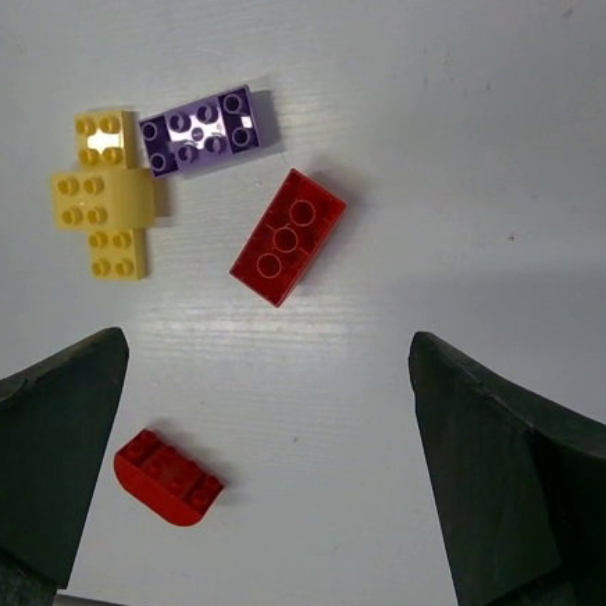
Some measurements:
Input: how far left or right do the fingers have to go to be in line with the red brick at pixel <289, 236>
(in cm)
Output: right by 0.7
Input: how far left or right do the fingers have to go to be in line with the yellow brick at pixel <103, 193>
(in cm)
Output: left by 9.2
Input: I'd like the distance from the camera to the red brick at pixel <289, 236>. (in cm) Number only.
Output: 27.3
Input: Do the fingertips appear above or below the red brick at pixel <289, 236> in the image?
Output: below
